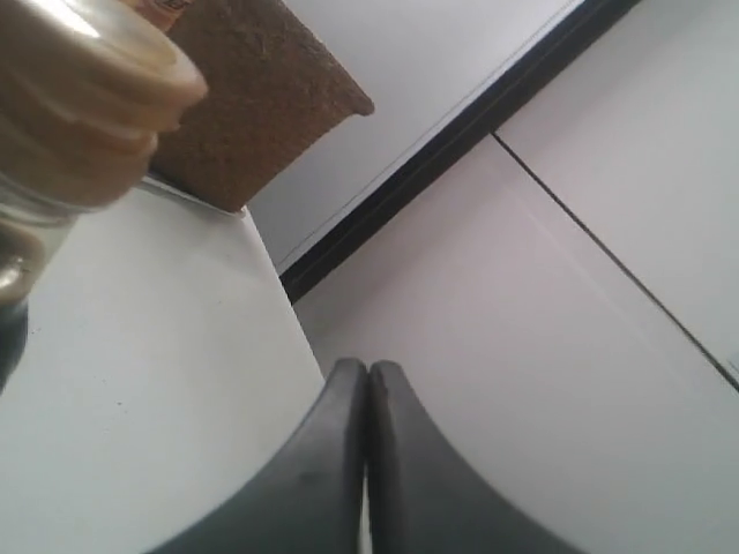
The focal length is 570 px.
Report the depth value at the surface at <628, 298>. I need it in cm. About 97.9 cm.
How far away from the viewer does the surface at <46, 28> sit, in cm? 8.9 cm, roughly.
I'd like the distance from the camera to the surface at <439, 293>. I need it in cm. Roughly 117.5 cm from the viewpoint.
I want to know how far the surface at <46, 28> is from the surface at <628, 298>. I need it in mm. It's about 1025 mm.
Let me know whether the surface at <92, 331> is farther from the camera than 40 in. No.
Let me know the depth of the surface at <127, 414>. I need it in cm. Looks like 39.1 cm.
